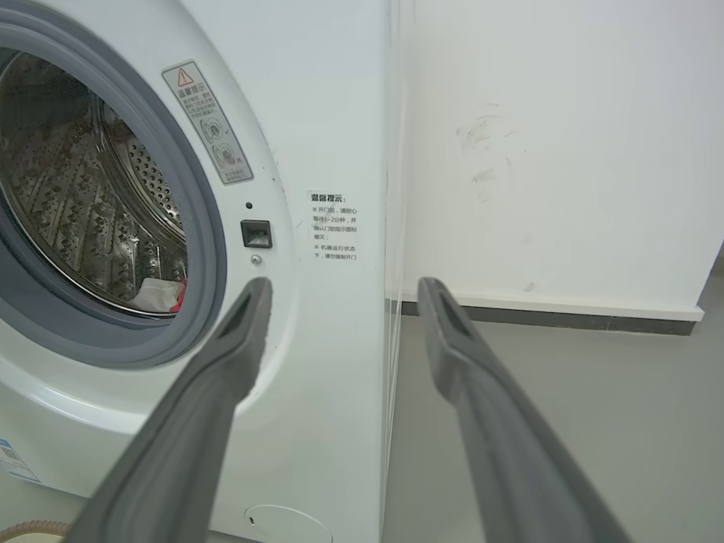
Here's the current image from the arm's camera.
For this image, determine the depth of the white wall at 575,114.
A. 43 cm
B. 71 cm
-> B. 71 cm
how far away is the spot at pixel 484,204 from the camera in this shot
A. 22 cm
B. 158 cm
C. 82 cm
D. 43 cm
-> C. 82 cm
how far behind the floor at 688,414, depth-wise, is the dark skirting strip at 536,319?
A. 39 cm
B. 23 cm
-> B. 23 cm
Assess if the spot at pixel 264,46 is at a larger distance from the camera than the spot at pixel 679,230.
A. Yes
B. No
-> B. No
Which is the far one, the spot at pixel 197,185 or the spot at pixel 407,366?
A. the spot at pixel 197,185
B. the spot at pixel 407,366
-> B. the spot at pixel 407,366
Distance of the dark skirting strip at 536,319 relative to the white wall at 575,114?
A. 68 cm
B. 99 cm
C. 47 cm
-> C. 47 cm
